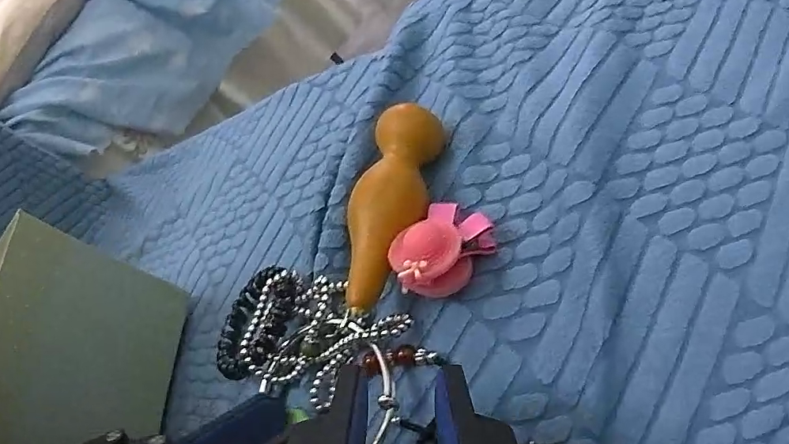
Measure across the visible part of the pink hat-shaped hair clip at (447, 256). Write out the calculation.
Real span ~ 2.6 cm
Edge pixels: (415, 223), (469, 278)
Span in pixels = sqrt((469 - 415)**2 + (278 - 223)**2) = 77 px
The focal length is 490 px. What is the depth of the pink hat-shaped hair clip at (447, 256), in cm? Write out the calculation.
Depth = focal length * real span / span in pixels = 490 * 2.6 / 77 = 16.5 cm
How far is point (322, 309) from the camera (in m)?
0.19
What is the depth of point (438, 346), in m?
0.16
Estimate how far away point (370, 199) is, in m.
0.17
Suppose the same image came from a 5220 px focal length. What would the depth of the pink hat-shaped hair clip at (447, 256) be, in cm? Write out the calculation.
Depth = focal length * real span / span in pixels = 5220 * 2.6 / 77 = 176.3 cm
